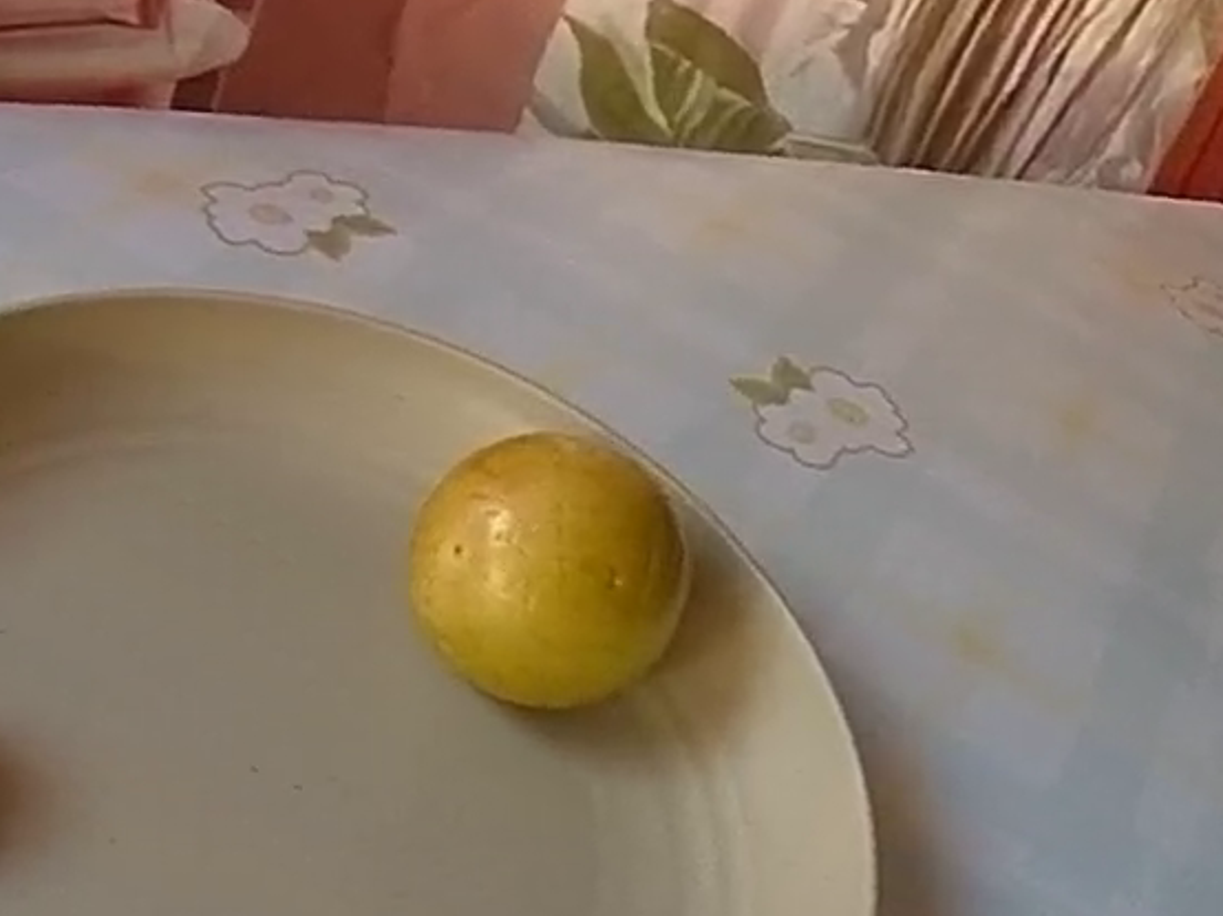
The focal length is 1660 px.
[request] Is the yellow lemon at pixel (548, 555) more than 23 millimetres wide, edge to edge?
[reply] Yes.
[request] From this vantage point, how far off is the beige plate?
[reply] 246 millimetres from the camera.
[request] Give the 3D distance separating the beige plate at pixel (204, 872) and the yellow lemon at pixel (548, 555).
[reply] About 75 millimetres, straight-line.
